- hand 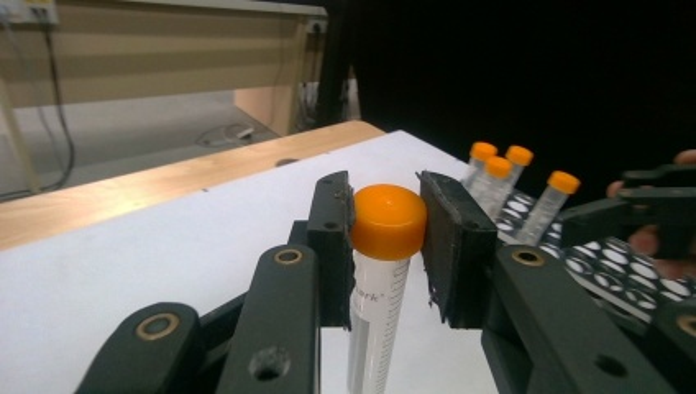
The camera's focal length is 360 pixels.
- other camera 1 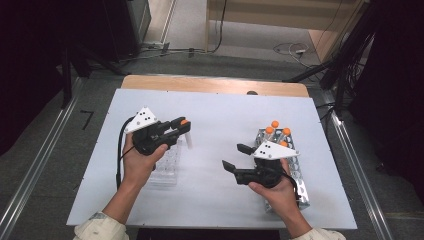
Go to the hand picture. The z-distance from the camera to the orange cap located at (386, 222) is 8.2 centimeters.
